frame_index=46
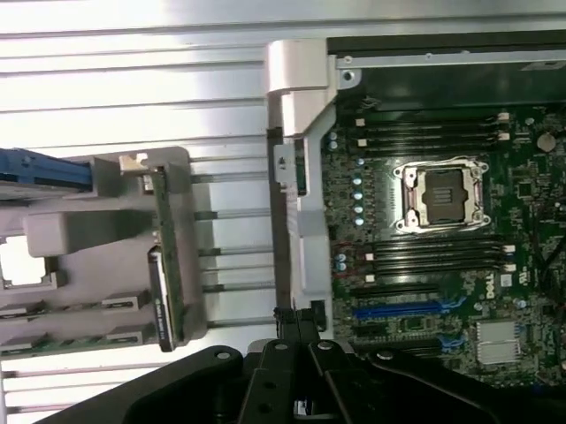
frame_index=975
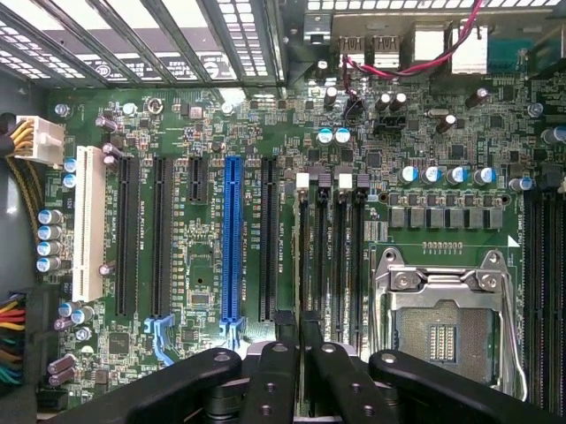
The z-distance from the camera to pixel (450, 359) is 18.8 cm.
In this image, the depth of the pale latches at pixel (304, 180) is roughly 18.0 cm.
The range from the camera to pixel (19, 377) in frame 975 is 17.9 cm.
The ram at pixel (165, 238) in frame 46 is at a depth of 30.2 cm.
